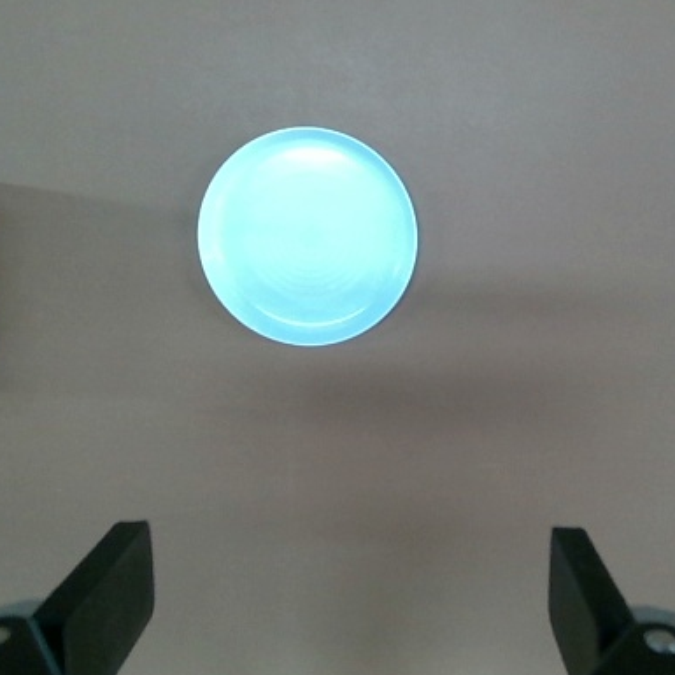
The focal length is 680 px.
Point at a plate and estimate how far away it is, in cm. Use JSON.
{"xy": [305, 214], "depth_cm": 58.7}
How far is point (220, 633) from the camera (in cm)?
66.1
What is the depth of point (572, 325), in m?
0.609
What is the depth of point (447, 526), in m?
0.642
